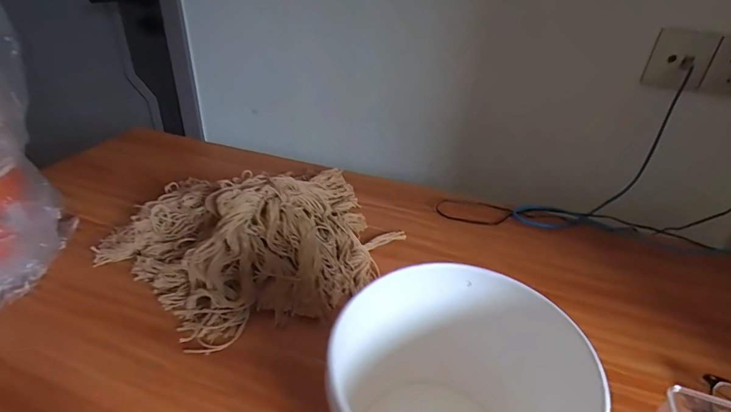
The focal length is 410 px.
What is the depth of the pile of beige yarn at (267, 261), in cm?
55.6
